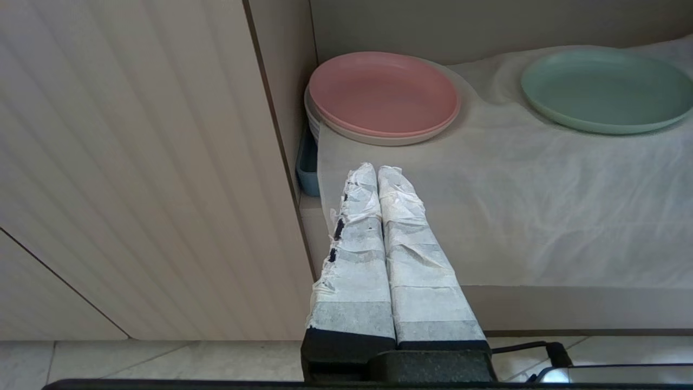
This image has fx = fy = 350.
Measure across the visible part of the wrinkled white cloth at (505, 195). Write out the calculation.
Actual span: about 36.1 cm
Endpoints: (504, 285), (508, 54)
Span in pixels = sqrt((508 - 504)^2 + (285 - 54)^2) = 231 px
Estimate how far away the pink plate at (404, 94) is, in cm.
45.6
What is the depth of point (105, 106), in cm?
31.7
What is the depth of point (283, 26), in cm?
37.7
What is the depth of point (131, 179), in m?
0.376
